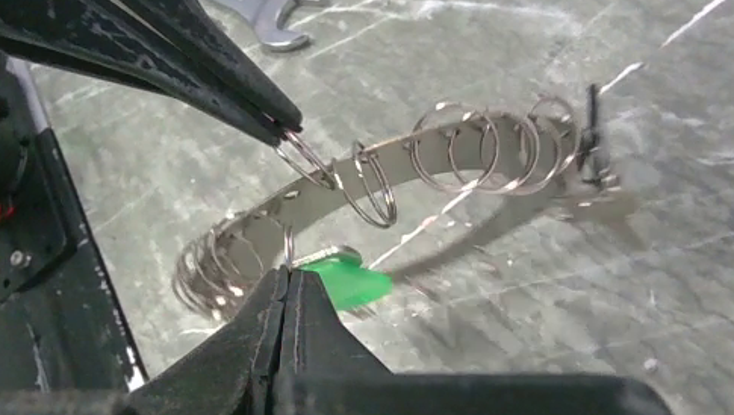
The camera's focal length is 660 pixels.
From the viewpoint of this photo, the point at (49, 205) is 44.5cm away.
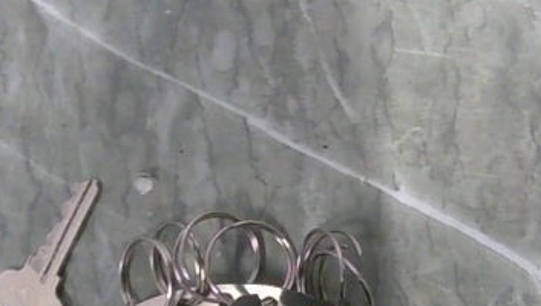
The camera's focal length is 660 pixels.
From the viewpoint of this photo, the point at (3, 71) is 19.7cm away.
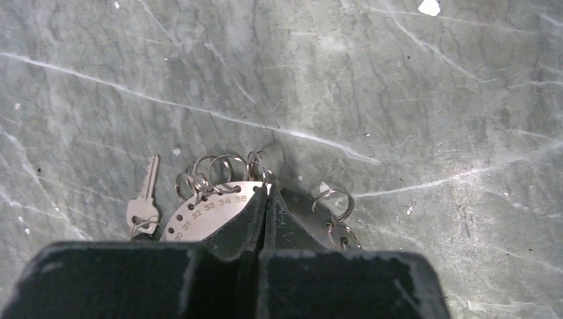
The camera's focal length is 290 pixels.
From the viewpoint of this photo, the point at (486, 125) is 14.1cm away.
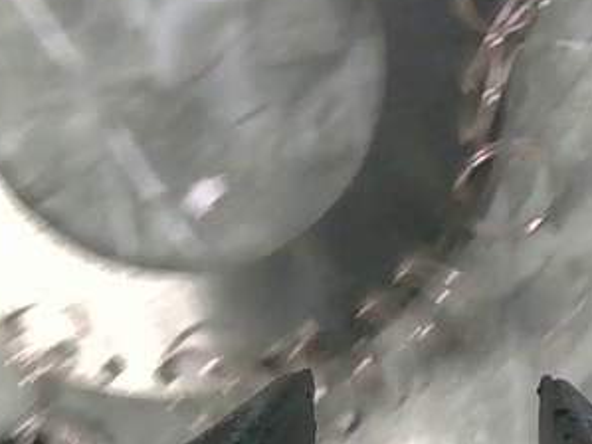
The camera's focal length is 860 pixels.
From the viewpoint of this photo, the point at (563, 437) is 10.7cm away.
